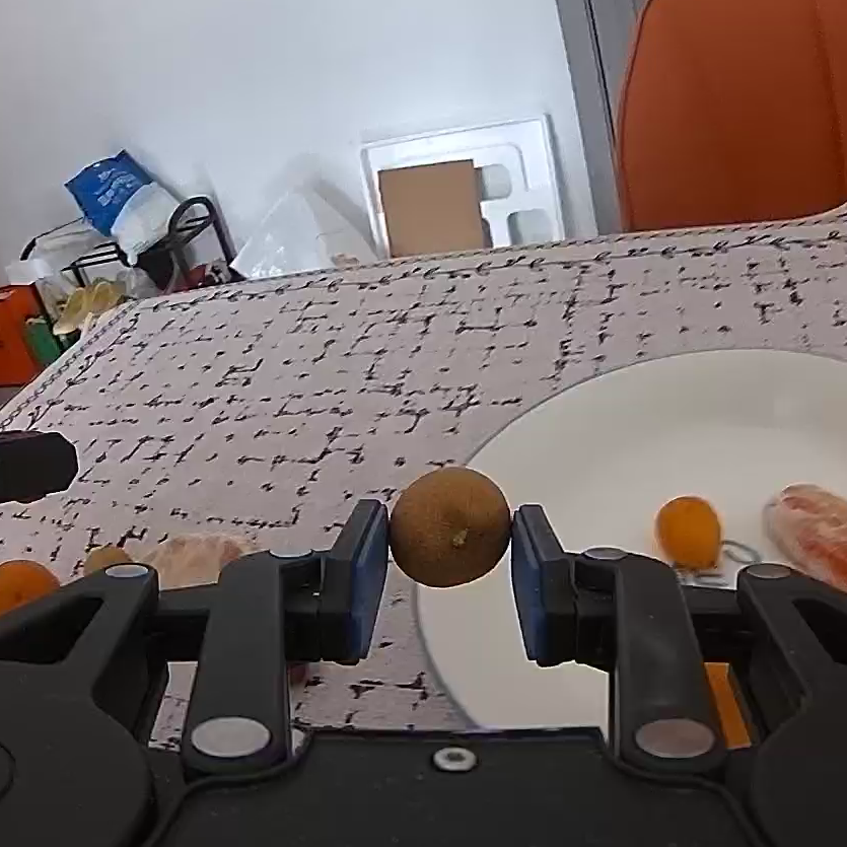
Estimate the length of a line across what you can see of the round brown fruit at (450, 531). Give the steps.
True size ≈ 2.0 cm
Edge pixels: (450, 467), (450, 587)
Apparent size = 587 − 467 = 120 px
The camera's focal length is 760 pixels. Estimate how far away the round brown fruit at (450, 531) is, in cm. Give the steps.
Depth = focal length × true size / apparent size = 760 × 2.0 / 120 = 12.7 cm
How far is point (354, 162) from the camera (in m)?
1.781
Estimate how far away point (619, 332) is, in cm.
39.3
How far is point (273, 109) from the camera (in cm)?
175.9
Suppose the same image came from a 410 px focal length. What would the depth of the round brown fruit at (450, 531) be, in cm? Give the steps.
Depth = focal length × true size / apparent size = 410 × 2.0 / 120 = 6.8 cm
